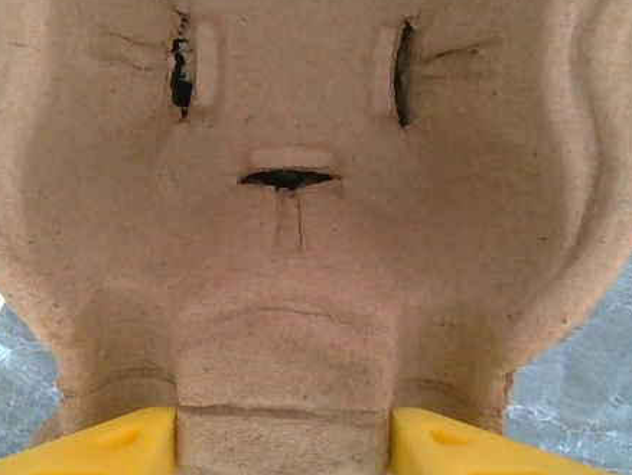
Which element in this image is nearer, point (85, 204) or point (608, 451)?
point (85, 204)

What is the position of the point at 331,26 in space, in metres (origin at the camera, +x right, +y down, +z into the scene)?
(0.003, -0.041, 0.111)

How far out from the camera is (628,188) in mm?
81

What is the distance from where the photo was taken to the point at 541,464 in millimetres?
74

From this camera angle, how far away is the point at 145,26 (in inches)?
3.97

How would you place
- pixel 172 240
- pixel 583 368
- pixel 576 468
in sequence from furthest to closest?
pixel 583 368, pixel 172 240, pixel 576 468

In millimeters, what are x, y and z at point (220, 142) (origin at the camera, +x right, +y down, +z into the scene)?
(-19, -19, 113)

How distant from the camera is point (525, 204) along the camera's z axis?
87 millimetres

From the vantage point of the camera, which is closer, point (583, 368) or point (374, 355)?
point (374, 355)

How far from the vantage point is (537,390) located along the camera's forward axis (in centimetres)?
19.7

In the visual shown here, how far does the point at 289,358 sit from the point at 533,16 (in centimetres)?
6.0

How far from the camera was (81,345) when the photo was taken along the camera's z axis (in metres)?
0.09

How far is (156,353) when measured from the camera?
0.09m

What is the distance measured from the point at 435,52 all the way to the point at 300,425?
2.73 inches

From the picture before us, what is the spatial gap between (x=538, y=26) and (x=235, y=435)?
0.07 metres

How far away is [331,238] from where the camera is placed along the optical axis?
0.10 metres

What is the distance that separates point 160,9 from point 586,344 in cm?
16.8

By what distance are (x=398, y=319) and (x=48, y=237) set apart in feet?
0.18

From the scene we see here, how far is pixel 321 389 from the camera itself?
3.28 inches

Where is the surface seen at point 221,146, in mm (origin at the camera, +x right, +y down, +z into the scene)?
(-19, -18, 113)

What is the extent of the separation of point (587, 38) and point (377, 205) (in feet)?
0.15

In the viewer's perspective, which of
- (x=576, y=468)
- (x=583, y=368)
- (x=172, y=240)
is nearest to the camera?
(x=576, y=468)

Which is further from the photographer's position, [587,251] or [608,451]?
[608,451]
